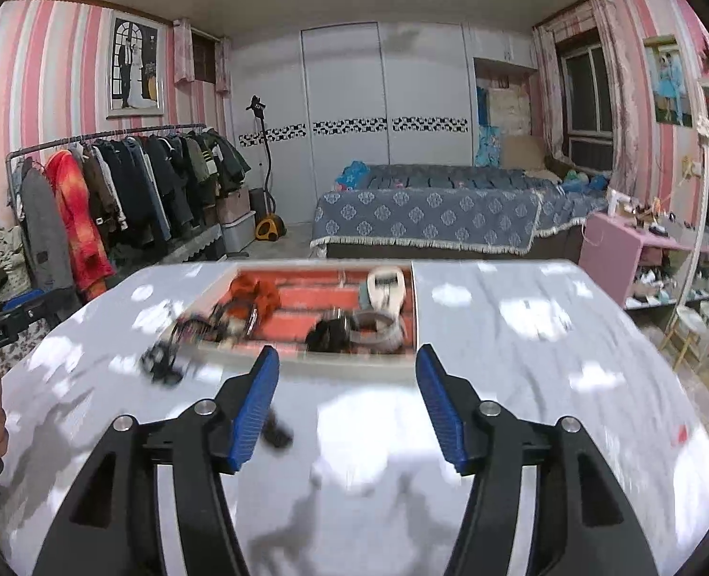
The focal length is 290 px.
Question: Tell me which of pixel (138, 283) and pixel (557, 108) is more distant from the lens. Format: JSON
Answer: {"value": "pixel (557, 108)"}

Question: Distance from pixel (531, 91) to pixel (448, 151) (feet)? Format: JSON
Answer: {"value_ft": 5.0}

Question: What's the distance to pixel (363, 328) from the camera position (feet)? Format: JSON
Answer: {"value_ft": 1.2}

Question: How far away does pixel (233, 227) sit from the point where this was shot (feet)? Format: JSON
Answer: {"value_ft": 9.0}

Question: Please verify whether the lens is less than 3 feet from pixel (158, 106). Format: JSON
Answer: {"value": false}

